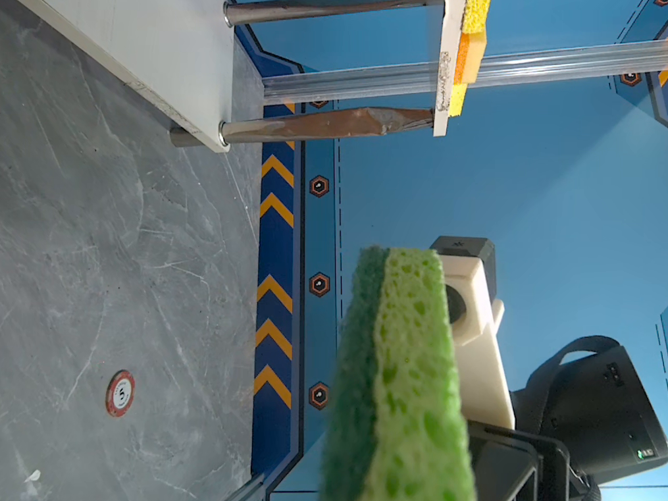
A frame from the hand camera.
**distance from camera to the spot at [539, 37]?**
82.3 centimeters

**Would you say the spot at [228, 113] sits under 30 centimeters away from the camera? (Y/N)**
N

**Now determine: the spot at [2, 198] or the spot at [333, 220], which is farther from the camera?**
the spot at [333, 220]

